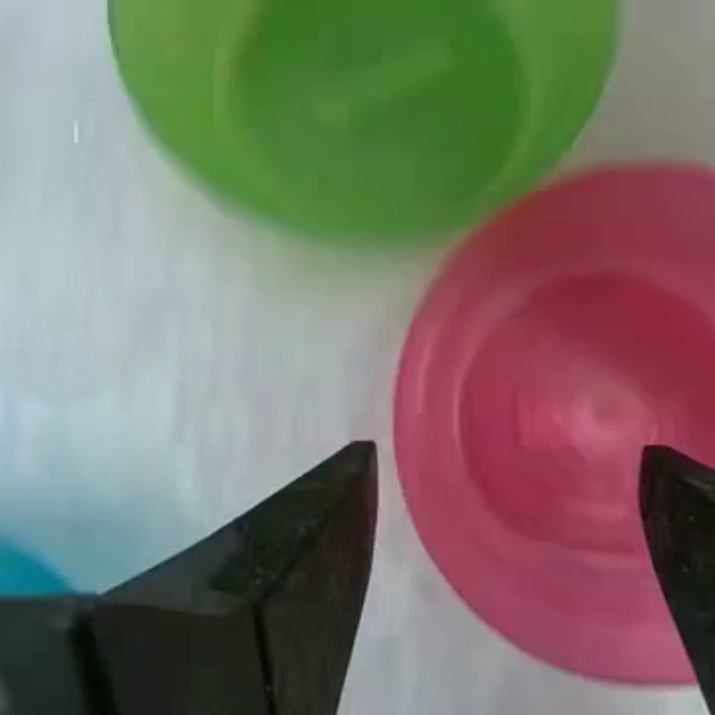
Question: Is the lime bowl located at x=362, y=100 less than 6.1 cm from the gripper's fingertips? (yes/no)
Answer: no

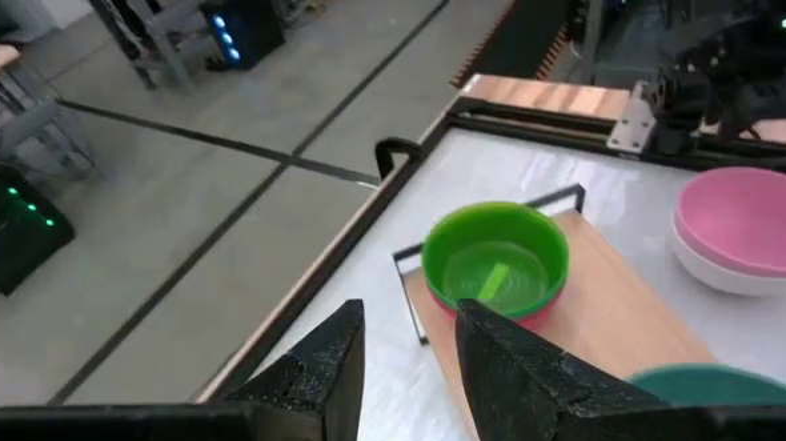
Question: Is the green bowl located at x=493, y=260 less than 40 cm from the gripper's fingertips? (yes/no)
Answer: yes

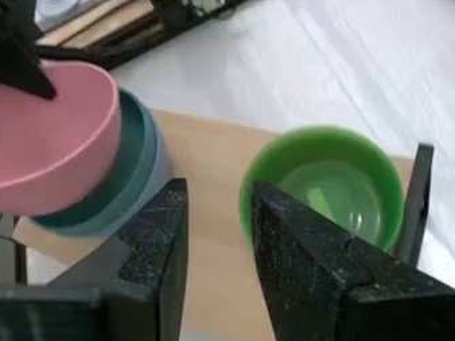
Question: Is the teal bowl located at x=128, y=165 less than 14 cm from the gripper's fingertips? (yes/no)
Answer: no

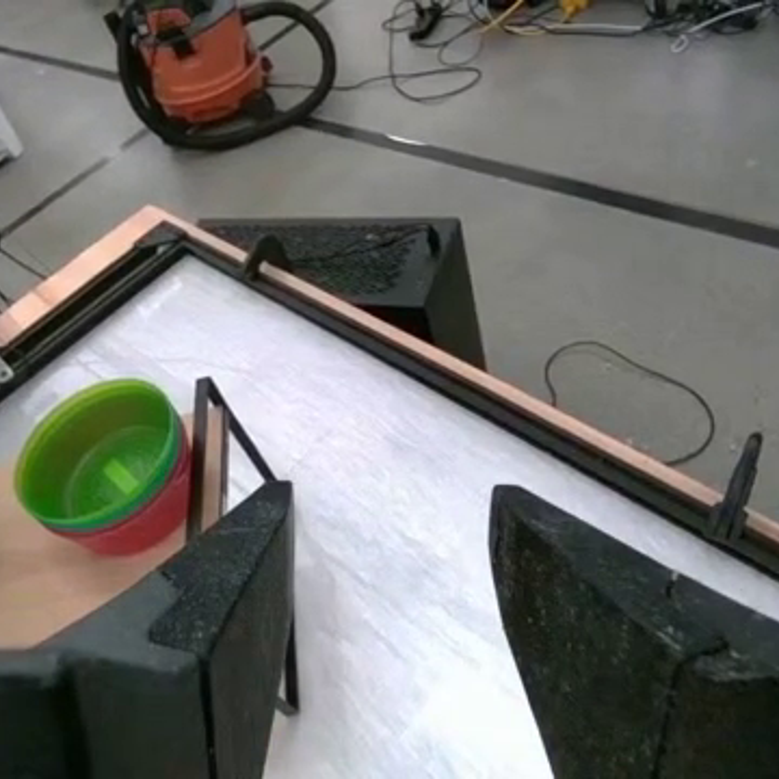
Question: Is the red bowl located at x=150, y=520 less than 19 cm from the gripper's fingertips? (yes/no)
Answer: no

